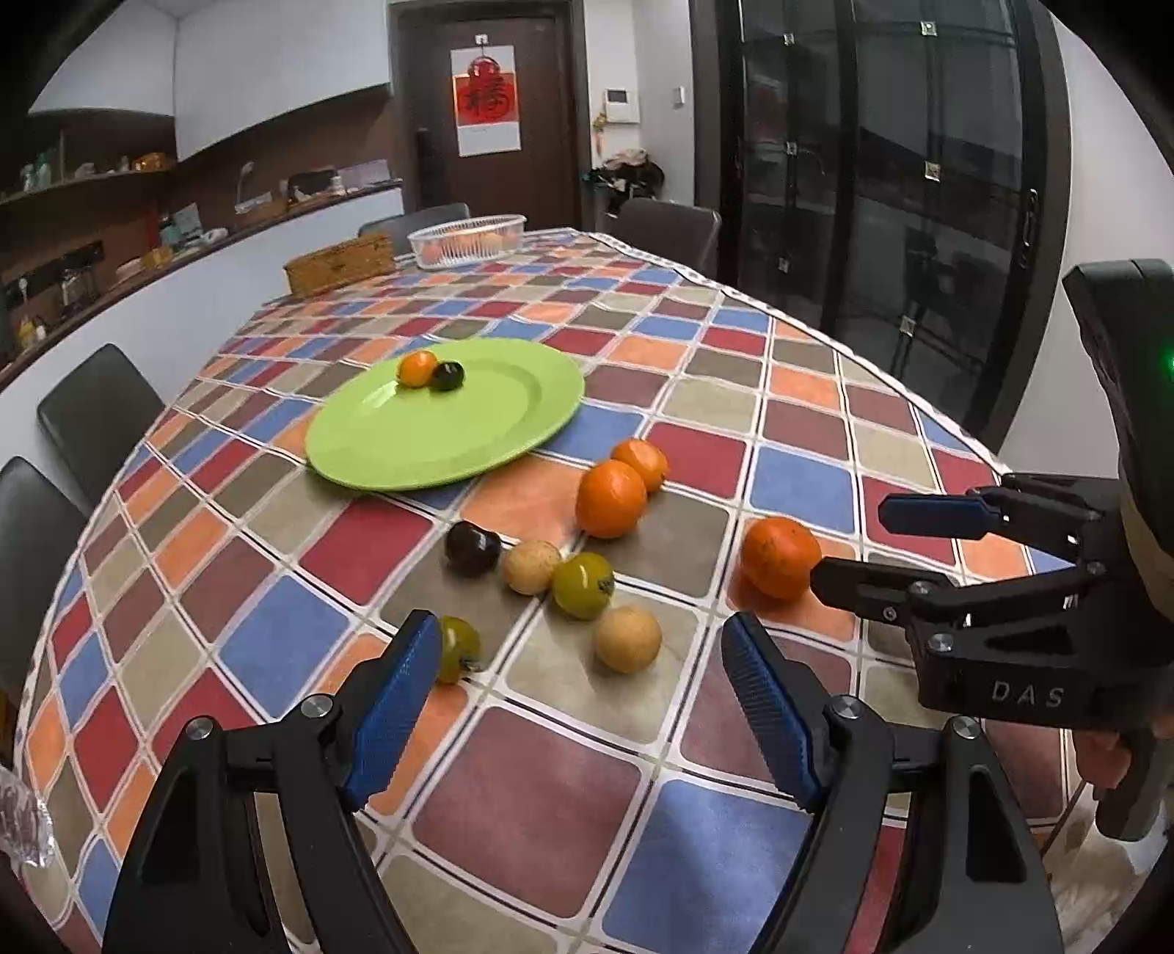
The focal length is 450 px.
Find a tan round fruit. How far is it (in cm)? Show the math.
Position in the image: (625, 634)
Edges: (628, 606), (628, 674)
Size in the image = 674 - 606 = 68 px
Physical size ~ 2.7 cm
Distance from the camera = focal length * physical size / size in the image = 450 * 2.7 / 68 = 17.9 cm
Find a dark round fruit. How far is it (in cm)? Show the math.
Position in the image: (470, 548)
Edges: (461, 574), (480, 528)
Size in the image = sqrt((480 - 461)**2 + (574 - 528)**2) = 50 px
Physical size ~ 2.5 cm
Distance from the camera = focal length * physical size / size in the image = 450 * 2.5 / 50 = 22.5 cm
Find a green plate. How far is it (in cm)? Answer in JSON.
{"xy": [381, 435], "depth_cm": 31.4}
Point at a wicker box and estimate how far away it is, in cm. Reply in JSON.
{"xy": [365, 256], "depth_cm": 80.6}
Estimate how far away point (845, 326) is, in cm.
127.0
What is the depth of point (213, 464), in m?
0.321
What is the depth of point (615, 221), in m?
0.889
